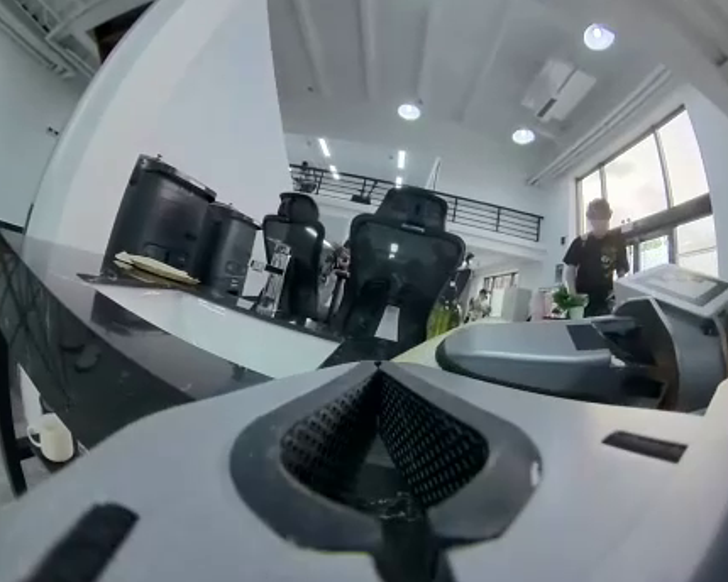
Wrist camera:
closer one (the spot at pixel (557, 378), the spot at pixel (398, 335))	the spot at pixel (557, 378)
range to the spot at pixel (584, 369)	4.7 in
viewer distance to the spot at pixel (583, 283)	59.9 in
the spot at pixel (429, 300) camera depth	41.0 in
